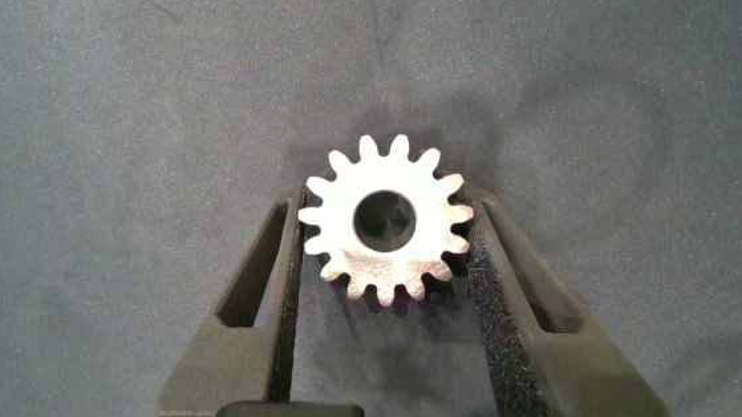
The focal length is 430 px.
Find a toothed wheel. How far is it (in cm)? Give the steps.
Pixel: (385, 218)
Endpoints: (369, 137), (400, 284)
Apparent size = sqrt((400 - 369)^2 + (284 - 137)^2) = 150 px
Physical size: about 3.9 cm
Depth = focal length * physical size / apparent size = 430 * 3.9 / 150 = 11.2 cm
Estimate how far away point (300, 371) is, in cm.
13.6
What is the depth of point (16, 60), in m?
0.130
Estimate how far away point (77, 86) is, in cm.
13.0
